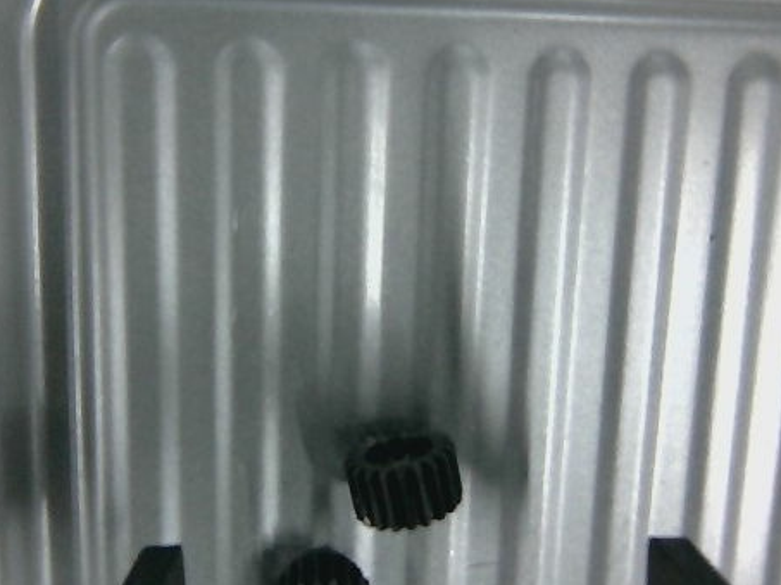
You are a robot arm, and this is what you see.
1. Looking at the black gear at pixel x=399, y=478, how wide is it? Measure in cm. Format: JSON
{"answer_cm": 2.2}
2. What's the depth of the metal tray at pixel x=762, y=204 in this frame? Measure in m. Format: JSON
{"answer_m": 0.170}
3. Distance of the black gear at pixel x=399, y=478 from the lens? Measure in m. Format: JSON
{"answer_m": 0.154}
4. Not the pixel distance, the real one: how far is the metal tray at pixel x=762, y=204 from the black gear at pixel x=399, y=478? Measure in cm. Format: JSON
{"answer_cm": 9.7}
